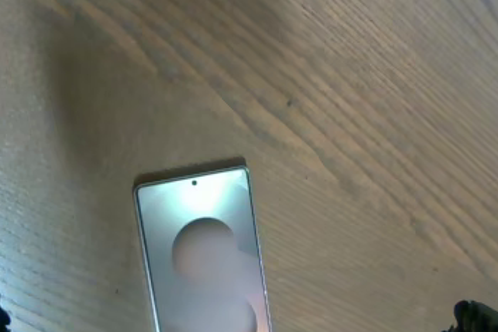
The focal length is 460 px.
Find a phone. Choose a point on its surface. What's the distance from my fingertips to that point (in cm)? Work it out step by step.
Where the fingertips would meet: at (232, 327), depth: about 9.5 cm
Phone: at (197, 217), depth: about 29.8 cm
Ahead = object depth - fingertip depth = 29.8 - 9.5 = 20.3 cm
Right of the fingertips: about -2.5 cm
Down from the fingertips: about 0.1 cm
Distance = sqrt(ahead^2 + right^2 + down^2) = sqrt(20.3^2 + (-2.5)^2 + 0.1^2) = 20.5 cm
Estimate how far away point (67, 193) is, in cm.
27.4
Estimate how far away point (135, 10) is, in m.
0.291
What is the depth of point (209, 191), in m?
0.301
